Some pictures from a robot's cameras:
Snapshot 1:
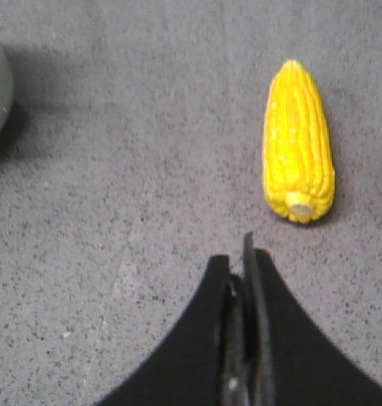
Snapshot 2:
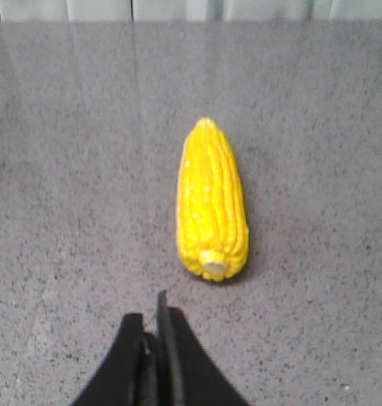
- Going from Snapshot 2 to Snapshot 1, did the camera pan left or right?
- Left.
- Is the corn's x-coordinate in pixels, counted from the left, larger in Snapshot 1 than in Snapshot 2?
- Yes.
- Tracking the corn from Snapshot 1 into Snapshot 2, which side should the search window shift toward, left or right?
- Left.
